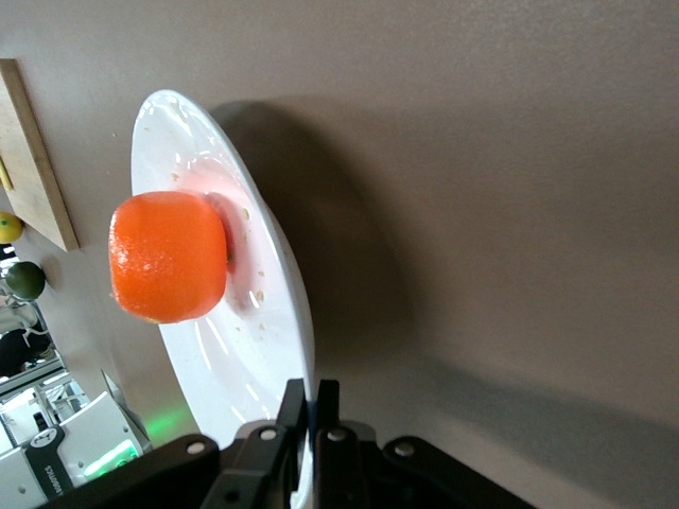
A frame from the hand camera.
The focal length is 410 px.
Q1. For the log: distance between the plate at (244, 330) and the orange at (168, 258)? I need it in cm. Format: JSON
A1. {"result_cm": 6.8}

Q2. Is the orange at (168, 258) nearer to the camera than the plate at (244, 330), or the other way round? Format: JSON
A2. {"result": "orange"}

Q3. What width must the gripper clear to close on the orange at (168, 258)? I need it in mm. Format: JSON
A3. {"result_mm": 57}

